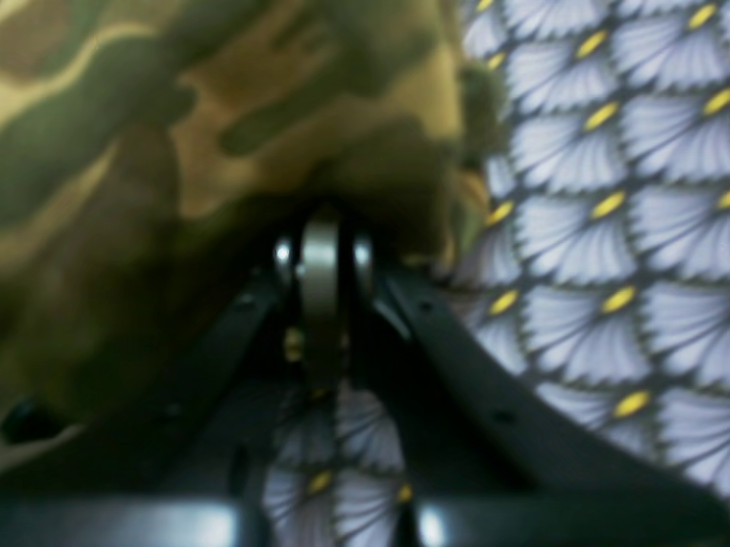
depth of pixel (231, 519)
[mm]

36 mm

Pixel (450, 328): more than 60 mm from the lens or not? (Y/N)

Y

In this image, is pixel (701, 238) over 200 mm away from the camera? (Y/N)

N

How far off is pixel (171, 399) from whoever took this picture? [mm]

59 mm

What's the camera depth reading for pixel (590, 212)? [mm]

123 mm

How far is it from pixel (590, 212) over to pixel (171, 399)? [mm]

118 mm

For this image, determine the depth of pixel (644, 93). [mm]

125 mm

